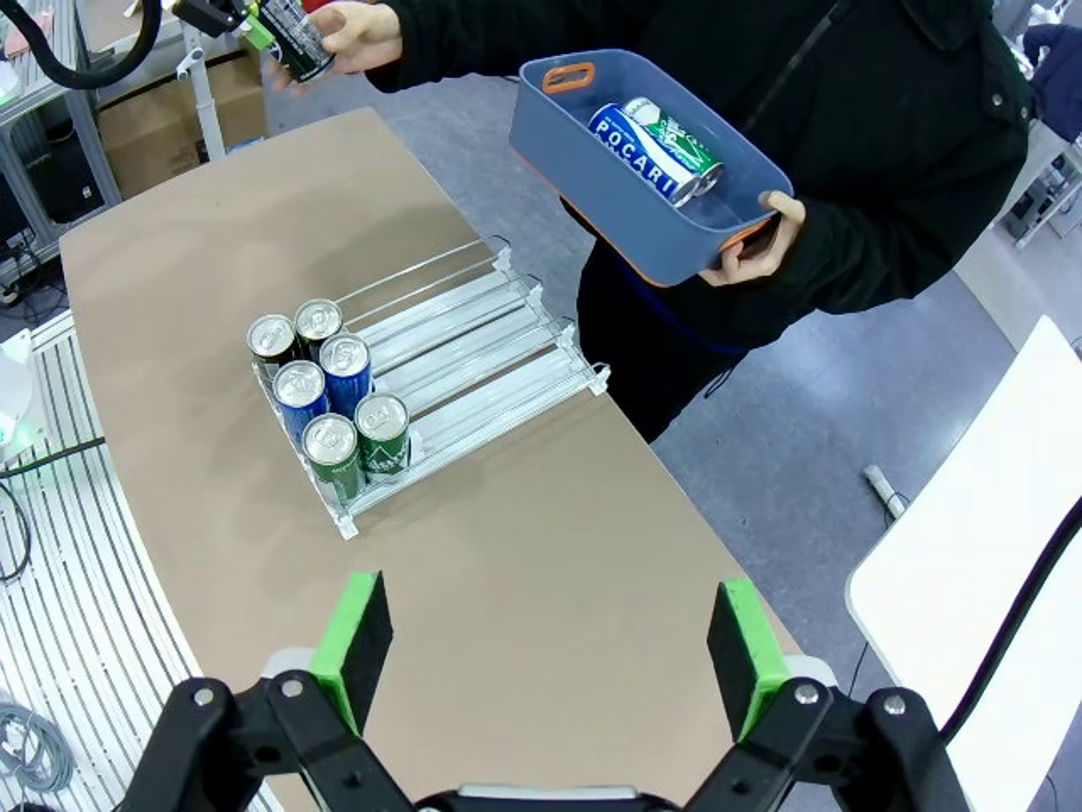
The breadth of the green can located at (381,415) is about 1.9 inches.
The distance between the camera and the green can located at (381,415) comes out to 22.3 inches.
